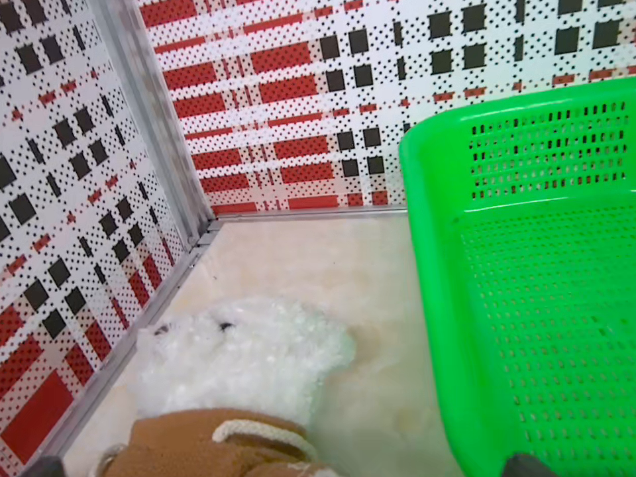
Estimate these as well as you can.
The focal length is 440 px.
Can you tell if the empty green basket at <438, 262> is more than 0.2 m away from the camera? Yep.
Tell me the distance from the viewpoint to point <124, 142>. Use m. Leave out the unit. 0.50
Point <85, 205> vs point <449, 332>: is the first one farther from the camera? Yep.
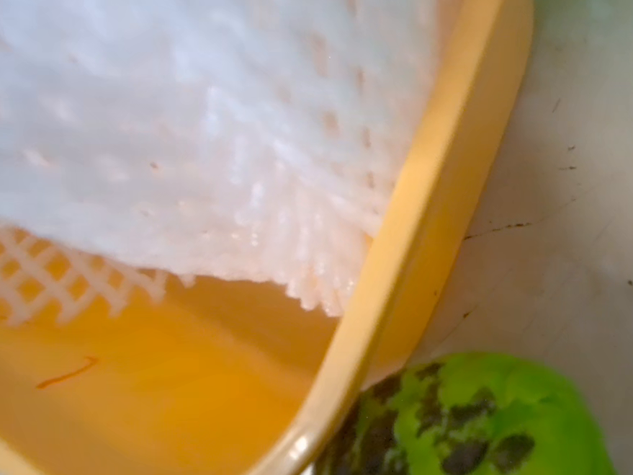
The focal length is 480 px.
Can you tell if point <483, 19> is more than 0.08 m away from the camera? Nope.
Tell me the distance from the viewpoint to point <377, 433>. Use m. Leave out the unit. 0.08
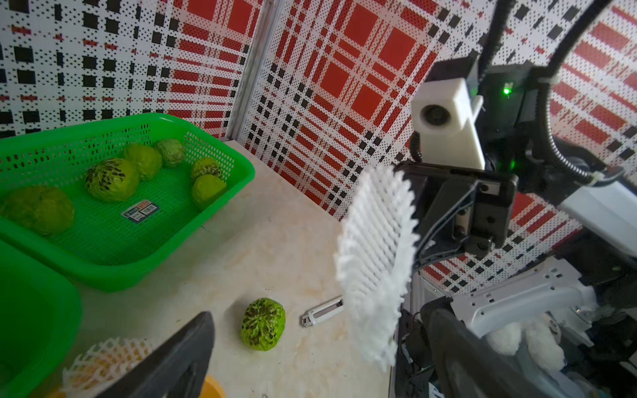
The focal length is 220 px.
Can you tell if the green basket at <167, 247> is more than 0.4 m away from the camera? Nope.
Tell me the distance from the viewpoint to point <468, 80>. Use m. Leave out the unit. 0.15
